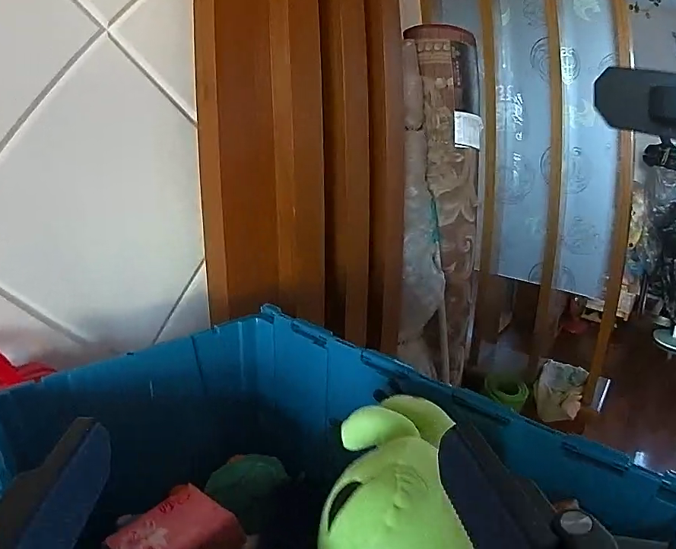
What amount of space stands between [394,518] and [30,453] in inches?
16.32

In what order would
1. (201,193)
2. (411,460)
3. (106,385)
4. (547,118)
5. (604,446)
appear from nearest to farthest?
(411,460) → (604,446) → (106,385) → (201,193) → (547,118)

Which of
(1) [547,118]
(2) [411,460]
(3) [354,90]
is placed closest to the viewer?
(2) [411,460]

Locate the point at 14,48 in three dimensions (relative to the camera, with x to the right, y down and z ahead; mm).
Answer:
(-448, -338, 494)

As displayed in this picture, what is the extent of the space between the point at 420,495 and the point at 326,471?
1.101 ft

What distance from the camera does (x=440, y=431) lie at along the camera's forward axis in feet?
1.142

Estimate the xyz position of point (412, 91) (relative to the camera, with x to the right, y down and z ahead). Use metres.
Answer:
(0.197, -0.457, 1.105)

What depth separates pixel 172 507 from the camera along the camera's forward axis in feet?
1.342

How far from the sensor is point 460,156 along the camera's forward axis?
117.6 centimetres

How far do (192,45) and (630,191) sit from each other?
1148 millimetres

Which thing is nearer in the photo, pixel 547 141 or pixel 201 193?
pixel 201 193

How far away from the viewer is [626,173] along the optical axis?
43.35 inches

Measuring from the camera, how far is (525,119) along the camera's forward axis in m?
1.297

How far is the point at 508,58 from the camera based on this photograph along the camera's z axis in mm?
1275

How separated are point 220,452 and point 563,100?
1.283 m

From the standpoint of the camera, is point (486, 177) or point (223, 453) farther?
point (486, 177)

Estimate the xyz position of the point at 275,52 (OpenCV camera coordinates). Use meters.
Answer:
(-0.095, -0.380, 0.728)

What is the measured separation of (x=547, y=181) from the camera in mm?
1296

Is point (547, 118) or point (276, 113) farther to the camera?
point (547, 118)

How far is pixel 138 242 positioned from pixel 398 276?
23.84 inches

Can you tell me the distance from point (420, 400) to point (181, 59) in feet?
2.218

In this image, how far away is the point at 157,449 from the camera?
52.6cm

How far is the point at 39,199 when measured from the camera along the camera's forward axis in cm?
57.8
